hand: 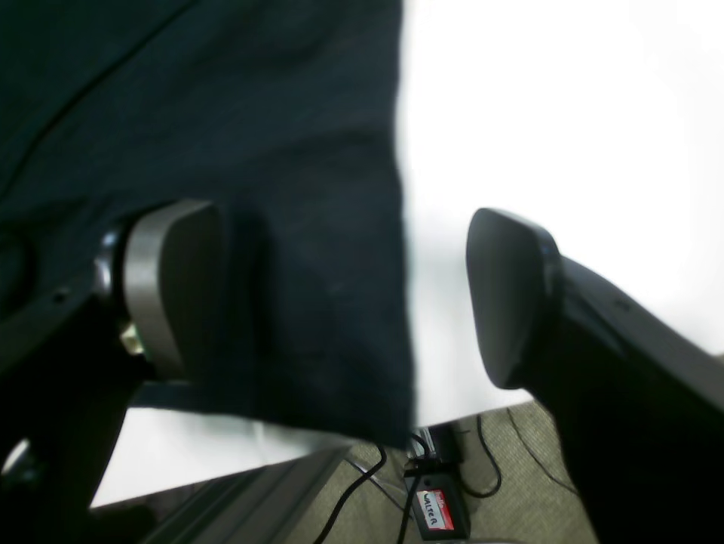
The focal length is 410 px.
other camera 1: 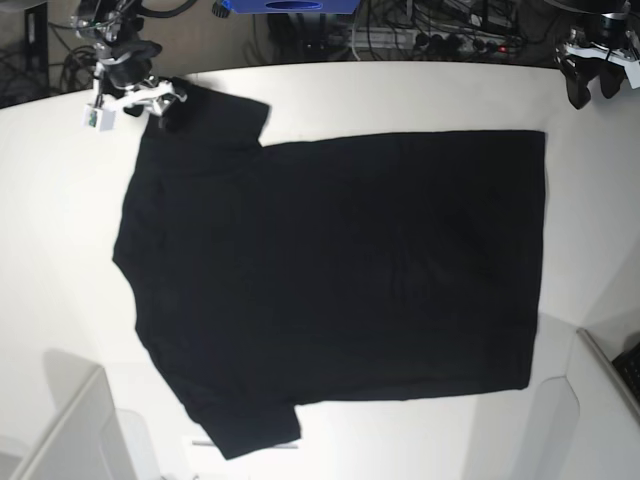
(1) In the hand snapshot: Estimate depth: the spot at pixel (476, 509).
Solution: ~34.5 in.
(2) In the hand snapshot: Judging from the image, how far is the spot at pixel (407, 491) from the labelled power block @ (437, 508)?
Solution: ~2.7 in.
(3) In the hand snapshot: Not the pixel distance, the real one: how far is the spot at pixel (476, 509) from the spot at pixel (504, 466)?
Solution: ~4.6 in.
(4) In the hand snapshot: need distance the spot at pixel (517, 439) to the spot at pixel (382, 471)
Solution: ~12.0 in.
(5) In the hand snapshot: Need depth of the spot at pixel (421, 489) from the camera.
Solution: ~32.9 in.
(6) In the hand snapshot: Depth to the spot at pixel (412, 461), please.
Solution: ~34.8 in.
